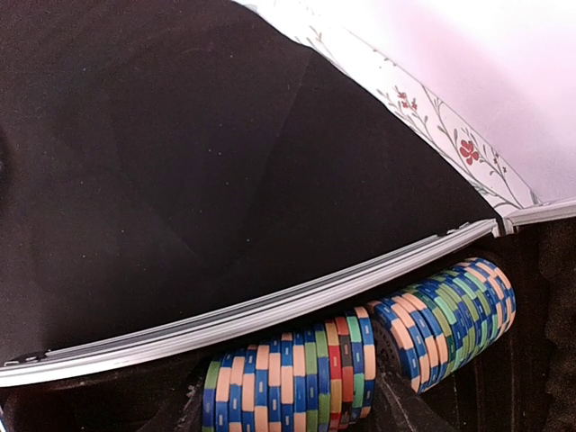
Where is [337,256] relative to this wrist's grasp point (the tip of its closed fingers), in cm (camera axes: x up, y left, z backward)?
(3.5, -1.8, -3.2)

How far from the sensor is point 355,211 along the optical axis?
130 mm

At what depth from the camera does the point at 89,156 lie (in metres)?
0.106

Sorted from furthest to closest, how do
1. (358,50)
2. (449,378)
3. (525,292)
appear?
(358,50)
(449,378)
(525,292)

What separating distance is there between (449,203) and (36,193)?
0.195m

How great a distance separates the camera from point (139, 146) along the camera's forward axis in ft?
0.368

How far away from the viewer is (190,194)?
0.376 ft

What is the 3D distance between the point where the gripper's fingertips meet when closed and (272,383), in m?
0.024

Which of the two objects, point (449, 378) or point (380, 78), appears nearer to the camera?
point (449, 378)

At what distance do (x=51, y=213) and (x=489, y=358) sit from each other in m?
0.199

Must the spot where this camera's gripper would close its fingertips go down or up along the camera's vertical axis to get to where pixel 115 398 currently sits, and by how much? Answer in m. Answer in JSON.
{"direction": "down", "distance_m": 0.018}

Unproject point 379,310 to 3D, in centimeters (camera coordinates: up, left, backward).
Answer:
(-3.1, -2.9, -9.2)

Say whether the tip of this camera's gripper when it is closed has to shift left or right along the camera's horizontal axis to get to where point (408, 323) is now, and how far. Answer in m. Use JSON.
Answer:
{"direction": "right", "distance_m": 0.035}

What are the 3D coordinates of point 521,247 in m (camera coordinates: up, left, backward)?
(-0.014, -0.099, -0.105)

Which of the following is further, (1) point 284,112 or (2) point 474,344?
(1) point 284,112

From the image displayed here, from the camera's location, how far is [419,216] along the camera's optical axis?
0.454 feet

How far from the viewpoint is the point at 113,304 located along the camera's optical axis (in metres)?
0.100

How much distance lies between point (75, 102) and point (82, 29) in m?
0.046

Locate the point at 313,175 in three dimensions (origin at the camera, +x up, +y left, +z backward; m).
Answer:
(0.016, -0.010, -0.128)

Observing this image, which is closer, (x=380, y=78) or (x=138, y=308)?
(x=138, y=308)

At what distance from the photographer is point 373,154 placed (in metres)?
0.137

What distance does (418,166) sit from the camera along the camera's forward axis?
143 mm

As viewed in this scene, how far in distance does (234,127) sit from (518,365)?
0.166 meters

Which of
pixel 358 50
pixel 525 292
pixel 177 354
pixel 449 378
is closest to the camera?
pixel 177 354

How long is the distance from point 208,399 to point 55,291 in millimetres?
77

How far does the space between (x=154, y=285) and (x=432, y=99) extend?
0.556 ft

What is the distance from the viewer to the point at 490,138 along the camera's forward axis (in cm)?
15.8
